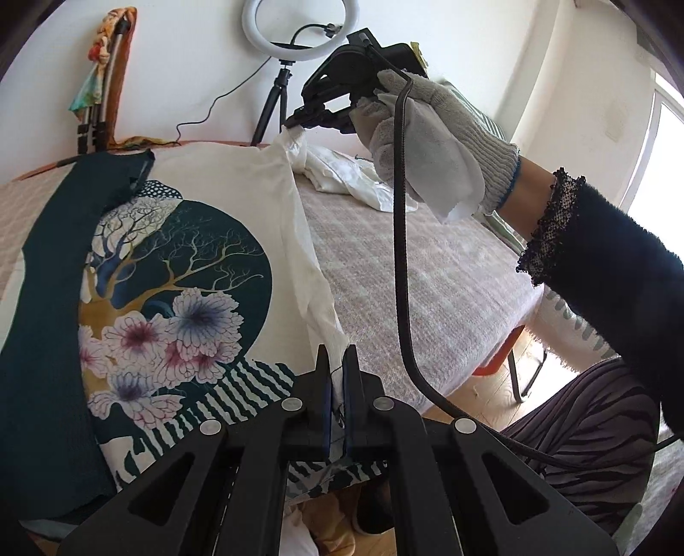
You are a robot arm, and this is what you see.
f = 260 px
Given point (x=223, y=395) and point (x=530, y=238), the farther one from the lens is point (x=530, y=238).
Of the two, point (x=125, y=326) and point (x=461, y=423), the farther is point (x=125, y=326).
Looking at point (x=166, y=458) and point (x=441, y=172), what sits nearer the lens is point (x=166, y=458).
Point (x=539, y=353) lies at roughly 36.2 in from the camera.
